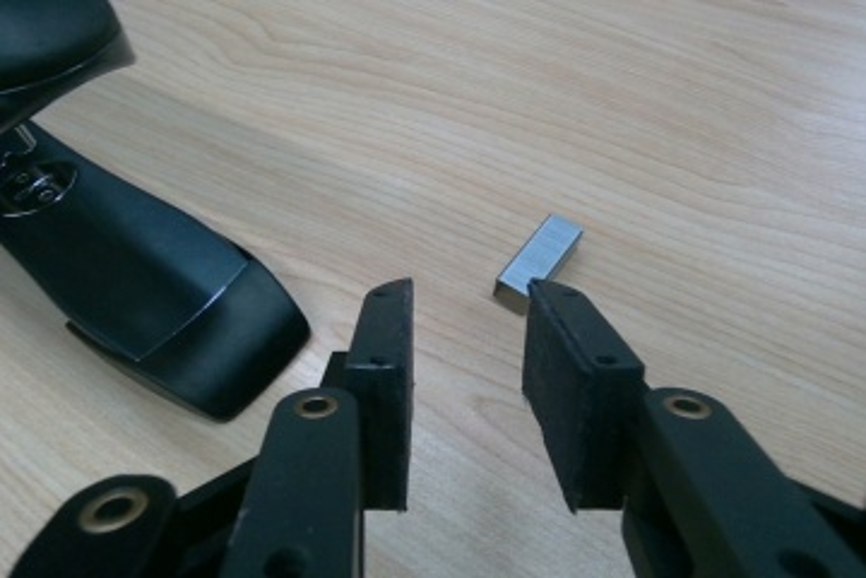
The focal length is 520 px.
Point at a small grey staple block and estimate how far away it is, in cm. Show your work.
Position in the image: (540, 258)
Edge pixels: (520, 249), (554, 276)
Size in the image = sqrt((554 - 520)^2 + (276 - 249)^2) = 43 px
Actual size: about 1.4 cm
Distance = focal length * actual size / size in the image = 520 * 1.4 / 43 = 16.9 cm
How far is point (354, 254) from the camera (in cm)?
18.1
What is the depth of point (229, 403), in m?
0.145
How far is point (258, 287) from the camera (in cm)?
15.7
